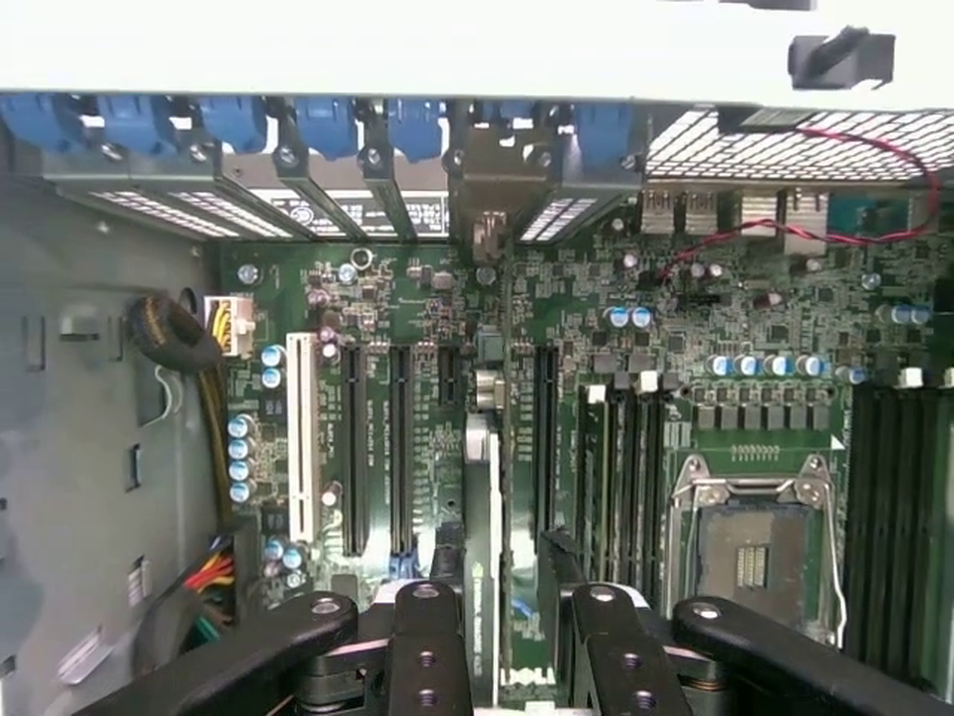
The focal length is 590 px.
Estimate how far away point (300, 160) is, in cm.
13.9
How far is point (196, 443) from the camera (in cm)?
23.7
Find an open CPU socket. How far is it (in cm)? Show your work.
Pixel: (755, 560)
Edge pixels: (668, 548), (835, 548)
Apparent span = 835 - 668 = 167 px
Actual span: about 7.7 cm
Depth = focal length * actual span / apparent span = 590 * 7.7 / 167 = 27.2 cm
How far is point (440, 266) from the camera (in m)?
0.250
